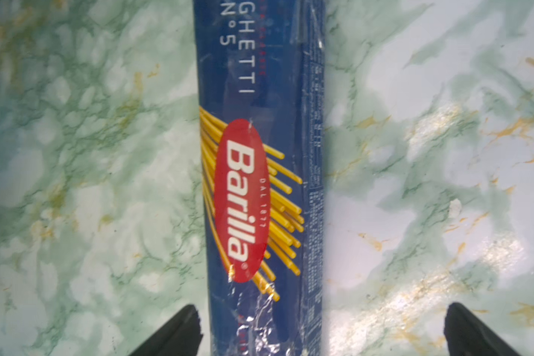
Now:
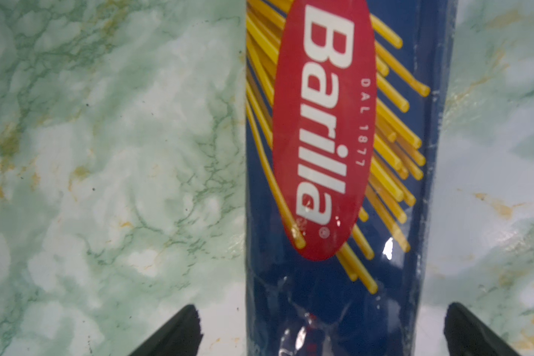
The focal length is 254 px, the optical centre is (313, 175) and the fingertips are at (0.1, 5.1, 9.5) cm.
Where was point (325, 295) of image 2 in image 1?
[247, 302]
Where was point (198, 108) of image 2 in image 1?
[183, 176]
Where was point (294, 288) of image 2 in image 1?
[230, 299]
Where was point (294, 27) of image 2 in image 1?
[221, 151]
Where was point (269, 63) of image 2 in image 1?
[211, 169]
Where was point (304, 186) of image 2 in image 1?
[232, 240]
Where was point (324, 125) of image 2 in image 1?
[241, 205]
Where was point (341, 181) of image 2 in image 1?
[252, 236]
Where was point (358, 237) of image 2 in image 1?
[264, 268]
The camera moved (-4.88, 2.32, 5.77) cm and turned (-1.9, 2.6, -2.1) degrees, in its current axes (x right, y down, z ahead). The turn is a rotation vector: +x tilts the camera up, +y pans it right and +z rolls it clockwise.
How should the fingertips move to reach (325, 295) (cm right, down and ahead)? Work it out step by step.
Same point in image 1: (247, 302)
Lens distortion: small
With the camera's turn undone = (247, 302) rotated by (1.9, -2.6, 2.1) degrees = (231, 291)
Parallax in x = 231 - 325 = -94 px
Pixels from centre = 231 - 313 = -82 px
Depth = (focal length * move right - pixels from centre * move ahead) / parallax = (254 * (-4.88) - (-82) * 5.77) / (-94) = (-1239.52 - (-473.14)) / (-94) = -766.38 / (-94) = 8.2 cm
Right of the camera ≈ 0.4 cm
Down from the camera ≈ 3.6 cm
From the fingertips = (right, down, depth) - fingertips = (0.4, 3.6, 8.2) - (0.1, 5.1, 9.5) = (0.3, -1.5, -1.3) cm
Between the fingers? no
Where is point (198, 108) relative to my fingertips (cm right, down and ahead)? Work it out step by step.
Same point in image 1: (183, 176)
Lens distortion: small
With the camera's turn undone = (183, 176) rotated by (1.9, -2.6, 2.1) degrees = (168, 162)
Parallax in y = 162 - 108 = 54 px
Pixels from centre = 162 - 175 = -13 px
Depth = (focal length * move down - pixels from centre * move ahead) / parallax = (254 * 2.32 - (-13) * 5.77) / 54 = (589.28 - (-75.01)) / 54 = 664.29 / 54 = 12.3 cm
Right of the camera ≈ -5.6 cm
Down from the camera ≈ -3.0 cm
From the fingertips = (right, down, depth) - fingertips = (-5.6, -3.0, 12.3) - (0.1, 5.1, 9.5) = (-5.7, -8.1, 2.8) cm
Between the fingers? no
